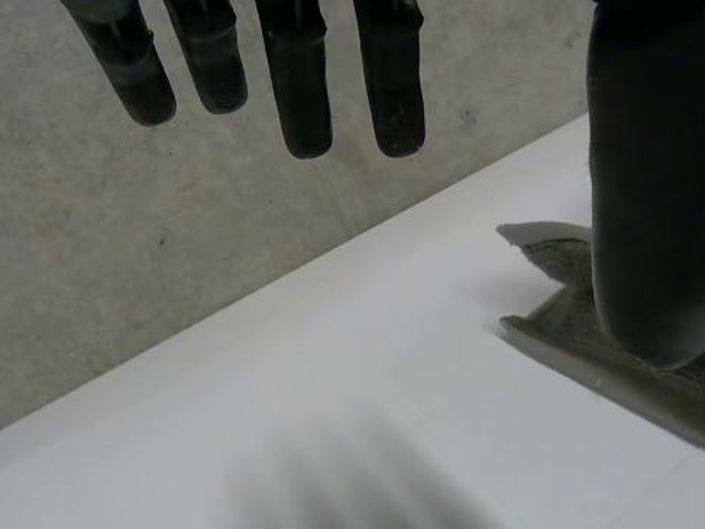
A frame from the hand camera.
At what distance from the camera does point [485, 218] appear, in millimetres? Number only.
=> 595
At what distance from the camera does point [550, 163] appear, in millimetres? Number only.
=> 680
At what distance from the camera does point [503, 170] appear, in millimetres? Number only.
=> 725
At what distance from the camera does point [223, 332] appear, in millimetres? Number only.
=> 608
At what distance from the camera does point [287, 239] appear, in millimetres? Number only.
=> 695
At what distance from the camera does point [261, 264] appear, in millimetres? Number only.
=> 687
